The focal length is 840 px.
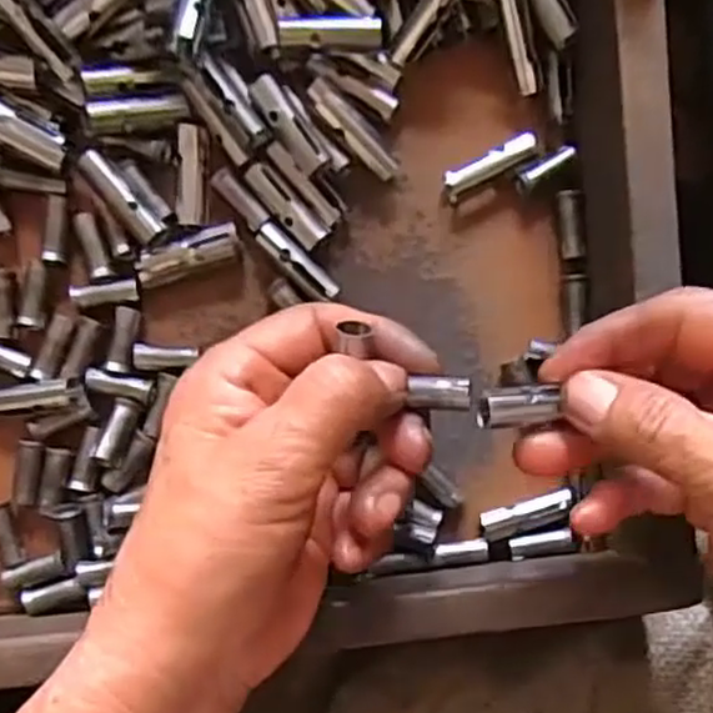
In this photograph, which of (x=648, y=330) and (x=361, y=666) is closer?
(x=648, y=330)

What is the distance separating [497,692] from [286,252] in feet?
0.632

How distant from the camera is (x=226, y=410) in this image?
0.242 meters

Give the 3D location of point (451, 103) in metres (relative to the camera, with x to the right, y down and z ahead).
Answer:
(0.038, -0.096, 0.350)

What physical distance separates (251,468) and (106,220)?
0.509ft

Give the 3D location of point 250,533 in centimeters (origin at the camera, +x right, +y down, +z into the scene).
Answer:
(-2.7, 4.6, 21.5)

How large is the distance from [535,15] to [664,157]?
81mm

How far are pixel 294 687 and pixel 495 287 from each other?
0.181 metres

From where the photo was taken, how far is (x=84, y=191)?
1.113 ft

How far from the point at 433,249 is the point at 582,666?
17.9 cm

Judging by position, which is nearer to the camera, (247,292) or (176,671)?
(176,671)

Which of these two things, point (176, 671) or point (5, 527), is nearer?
point (176, 671)

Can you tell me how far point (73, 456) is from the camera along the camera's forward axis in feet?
1.081

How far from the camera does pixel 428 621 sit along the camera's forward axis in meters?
0.277

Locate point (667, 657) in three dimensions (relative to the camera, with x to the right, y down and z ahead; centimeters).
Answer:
(12.4, 12.0, 31.4)

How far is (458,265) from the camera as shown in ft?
1.127

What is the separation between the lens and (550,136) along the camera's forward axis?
1.146 feet

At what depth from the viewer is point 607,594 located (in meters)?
0.279

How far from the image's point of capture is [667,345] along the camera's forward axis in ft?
0.778

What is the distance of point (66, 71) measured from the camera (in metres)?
0.333

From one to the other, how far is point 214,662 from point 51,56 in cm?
22.5
